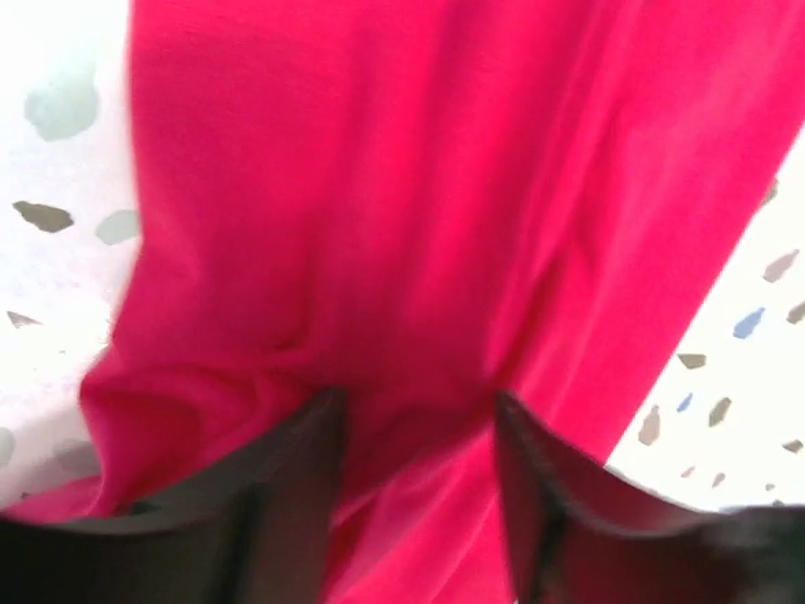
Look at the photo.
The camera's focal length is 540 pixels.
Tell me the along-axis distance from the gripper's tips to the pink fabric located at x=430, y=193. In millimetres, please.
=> approximately 33 millimeters
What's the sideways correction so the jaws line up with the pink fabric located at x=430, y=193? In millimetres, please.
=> right: 4 millimeters
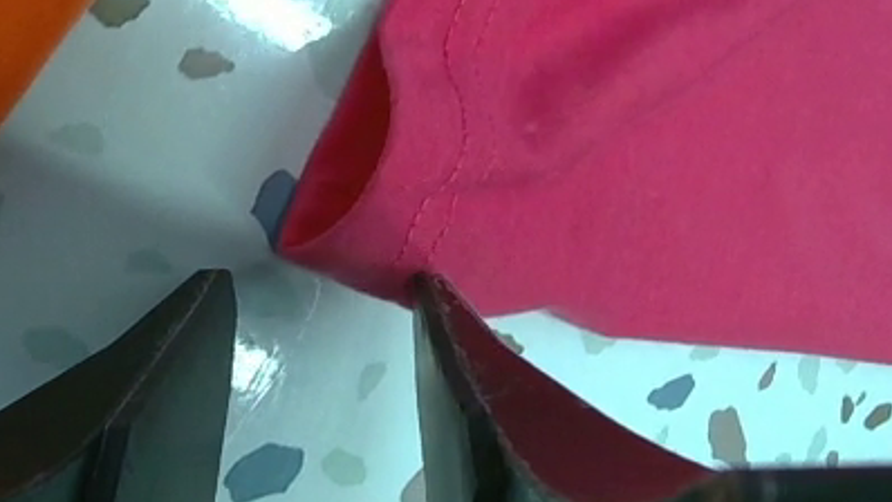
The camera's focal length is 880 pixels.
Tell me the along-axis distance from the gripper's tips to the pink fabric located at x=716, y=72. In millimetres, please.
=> approximately 62 millimeters
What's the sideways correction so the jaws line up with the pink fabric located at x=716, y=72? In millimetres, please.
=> right: 87 millimeters
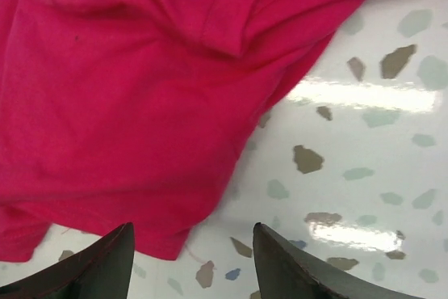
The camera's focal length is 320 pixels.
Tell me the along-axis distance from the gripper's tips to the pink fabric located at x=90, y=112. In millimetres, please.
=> approximately 73 millimeters
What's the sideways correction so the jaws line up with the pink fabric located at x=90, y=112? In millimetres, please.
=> left: 61 millimeters
